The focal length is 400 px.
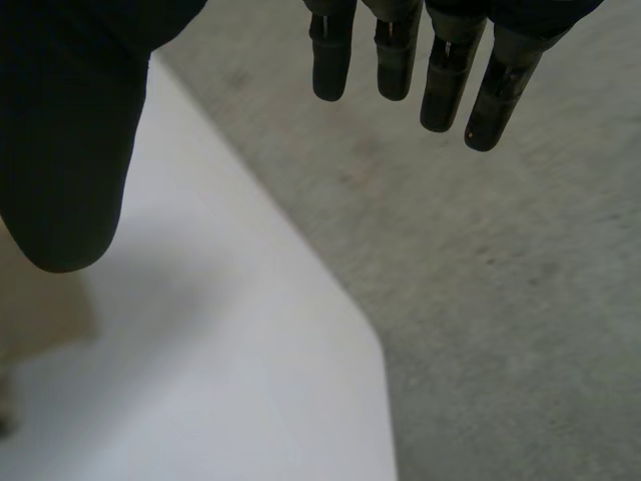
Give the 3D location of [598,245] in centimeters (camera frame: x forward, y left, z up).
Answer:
(57.3, -41.3, -1.1)

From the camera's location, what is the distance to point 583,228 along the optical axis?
0.568 meters

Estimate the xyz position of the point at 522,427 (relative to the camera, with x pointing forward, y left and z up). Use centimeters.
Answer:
(67.7, -35.5, -32.9)

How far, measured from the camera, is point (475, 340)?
637 mm

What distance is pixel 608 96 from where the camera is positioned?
51.6 centimetres

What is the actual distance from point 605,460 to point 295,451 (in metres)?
0.677

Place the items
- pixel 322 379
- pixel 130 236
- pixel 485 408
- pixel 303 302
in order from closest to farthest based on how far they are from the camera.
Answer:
1. pixel 130 236
2. pixel 322 379
3. pixel 303 302
4. pixel 485 408

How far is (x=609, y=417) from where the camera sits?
655 mm

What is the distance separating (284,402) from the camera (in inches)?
13.12

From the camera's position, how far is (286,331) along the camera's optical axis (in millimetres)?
421

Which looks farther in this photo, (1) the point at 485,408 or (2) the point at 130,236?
(1) the point at 485,408

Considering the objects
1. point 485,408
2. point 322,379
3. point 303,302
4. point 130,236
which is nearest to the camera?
point 130,236

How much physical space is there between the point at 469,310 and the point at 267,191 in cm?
36.5

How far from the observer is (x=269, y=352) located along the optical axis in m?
0.370

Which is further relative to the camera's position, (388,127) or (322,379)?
(388,127)

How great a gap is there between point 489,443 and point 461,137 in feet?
1.756

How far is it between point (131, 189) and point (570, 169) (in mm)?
559

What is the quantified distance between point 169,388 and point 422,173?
439 mm

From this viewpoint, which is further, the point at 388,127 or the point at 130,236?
the point at 388,127

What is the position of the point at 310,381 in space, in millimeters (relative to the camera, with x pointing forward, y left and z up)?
(387, 6, -142)

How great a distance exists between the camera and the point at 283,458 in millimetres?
288

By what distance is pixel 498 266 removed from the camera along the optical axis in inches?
23.49

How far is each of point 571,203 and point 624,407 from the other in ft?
1.213
